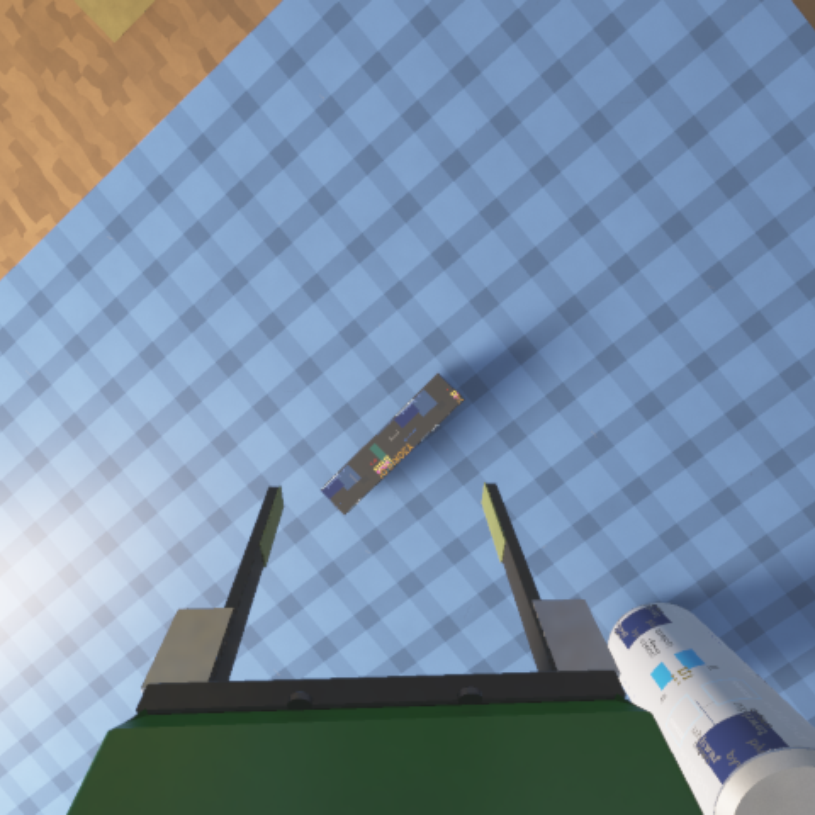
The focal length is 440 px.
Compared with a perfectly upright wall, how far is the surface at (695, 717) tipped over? 0 degrees.
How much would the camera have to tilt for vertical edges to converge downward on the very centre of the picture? 6 degrees.
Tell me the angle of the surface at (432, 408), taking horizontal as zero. 0 degrees.
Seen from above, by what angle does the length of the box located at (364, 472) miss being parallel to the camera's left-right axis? 45 degrees.
